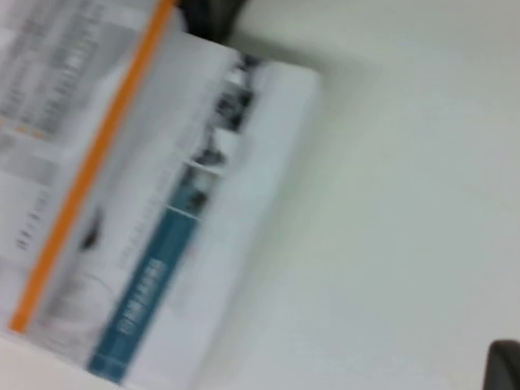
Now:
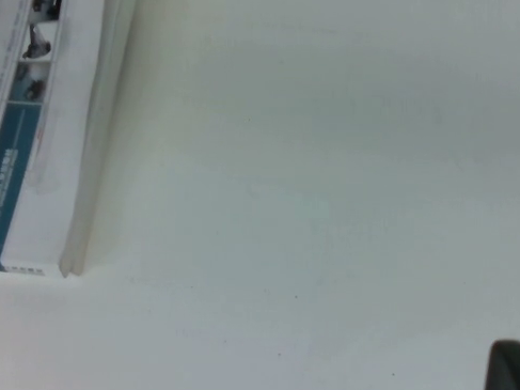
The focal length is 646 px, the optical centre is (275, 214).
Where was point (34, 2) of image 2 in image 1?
[217, 101]
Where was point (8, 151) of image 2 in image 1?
[153, 261]
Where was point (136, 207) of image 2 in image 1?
[259, 343]
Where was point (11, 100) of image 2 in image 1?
[169, 205]
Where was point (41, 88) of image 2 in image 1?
[203, 201]
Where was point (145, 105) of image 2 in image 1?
[293, 232]
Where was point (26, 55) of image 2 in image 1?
[195, 158]
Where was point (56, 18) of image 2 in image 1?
[237, 130]
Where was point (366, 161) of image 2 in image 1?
hidden
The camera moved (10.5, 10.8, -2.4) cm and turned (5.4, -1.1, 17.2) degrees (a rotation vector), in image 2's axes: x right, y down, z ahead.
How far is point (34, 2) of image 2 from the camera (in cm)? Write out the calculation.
Same point in image 1: (217, 101)
Lens distortion: small
With the camera's turn undone = (217, 101) rotated by (-5.4, 1.1, -17.2) degrees = (208, 182)
Disparity in y = 182 − 2 = 180 px
Pixels from centre = 182 − 214 = -32 px
Depth = (focal length × move down − pixels from centre × move ahead) / disparity = (646 × 10.8 − (-32) × (-2.4)) / 180 = (6976.8 − 76.8) / 180 = 6900 / 180 = 38.3 cm
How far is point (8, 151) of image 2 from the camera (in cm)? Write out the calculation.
Same point in image 1: (153, 261)
Lens distortion: small
With the camera's turn undone = (153, 261) rotated by (-5.4, 1.1, -17.2) degrees = (193, 354)
Disparity in y = 354 − 151 = 203 px
Pixels from centre = 354 − 214 = 140 px
Depth = (focal length × move down − pixels from centre × move ahead) / disparity = (646 × 10.8 − 140 × (-2.4)) / 203 = (6976.8 − (-336)) / 203 = 7312.8 / 203 = 36.0 cm
